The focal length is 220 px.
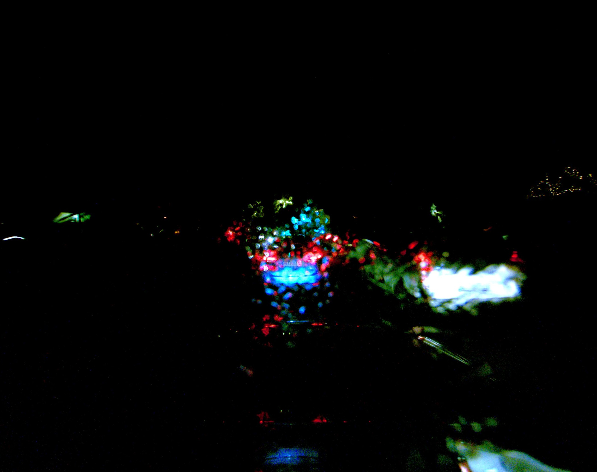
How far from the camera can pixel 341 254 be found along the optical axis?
1526 centimetres

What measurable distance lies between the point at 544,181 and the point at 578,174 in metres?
1.85

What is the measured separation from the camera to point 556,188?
1367cm

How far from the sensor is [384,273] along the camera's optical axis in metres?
5.19

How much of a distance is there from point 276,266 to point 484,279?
3.99 m

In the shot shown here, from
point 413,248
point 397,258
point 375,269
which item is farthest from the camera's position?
point 375,269

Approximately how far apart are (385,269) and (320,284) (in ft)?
5.02

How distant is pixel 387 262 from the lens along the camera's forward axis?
4.95m

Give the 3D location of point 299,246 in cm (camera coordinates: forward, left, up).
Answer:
(538, 6, -29)

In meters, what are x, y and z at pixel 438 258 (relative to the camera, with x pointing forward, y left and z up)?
(3.62, -2.20, -0.38)

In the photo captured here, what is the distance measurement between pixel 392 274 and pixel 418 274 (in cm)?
115

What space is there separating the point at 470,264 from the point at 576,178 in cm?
1681

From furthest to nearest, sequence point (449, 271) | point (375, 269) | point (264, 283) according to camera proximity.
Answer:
point (375, 269)
point (264, 283)
point (449, 271)

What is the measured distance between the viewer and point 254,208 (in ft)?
45.7

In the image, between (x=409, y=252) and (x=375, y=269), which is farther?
(x=375, y=269)

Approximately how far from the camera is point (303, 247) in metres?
5.43

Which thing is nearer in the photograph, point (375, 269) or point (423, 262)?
point (423, 262)

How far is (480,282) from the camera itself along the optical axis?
358cm

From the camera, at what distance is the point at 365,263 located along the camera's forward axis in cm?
688

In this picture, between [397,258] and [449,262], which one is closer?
[449,262]

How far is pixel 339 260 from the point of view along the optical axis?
15.1 m

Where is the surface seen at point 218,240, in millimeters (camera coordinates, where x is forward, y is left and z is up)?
(30096, 11343, -750)

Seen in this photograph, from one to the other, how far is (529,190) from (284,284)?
797 inches
